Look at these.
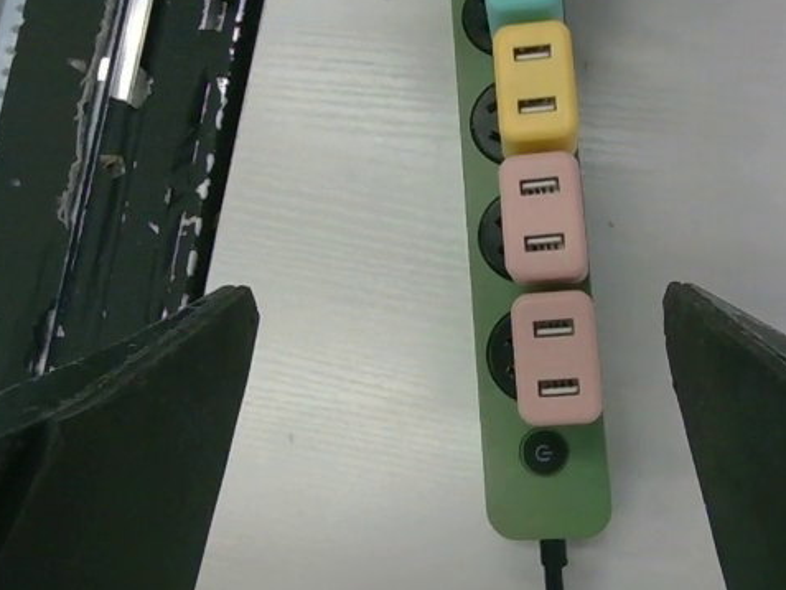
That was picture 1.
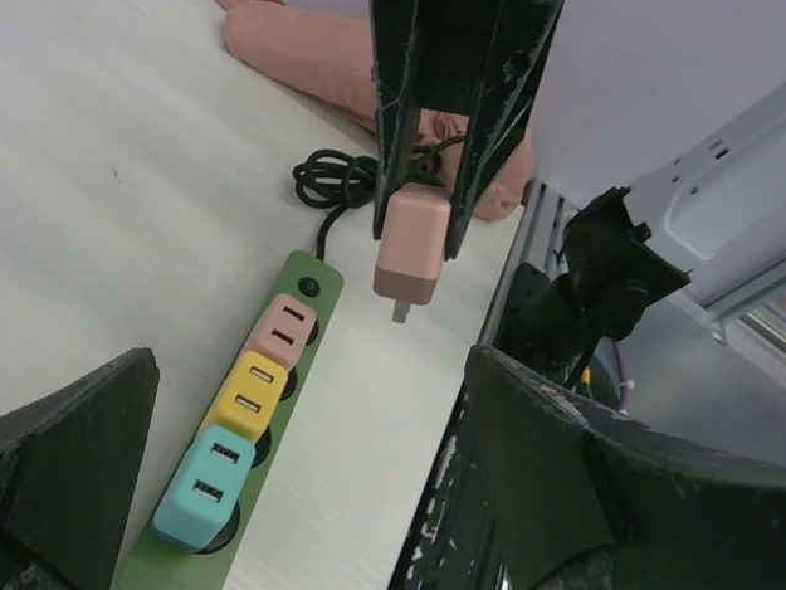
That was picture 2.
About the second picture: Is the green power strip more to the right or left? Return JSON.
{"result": "left"}
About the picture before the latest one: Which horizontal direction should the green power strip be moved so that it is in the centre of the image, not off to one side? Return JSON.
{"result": "left"}
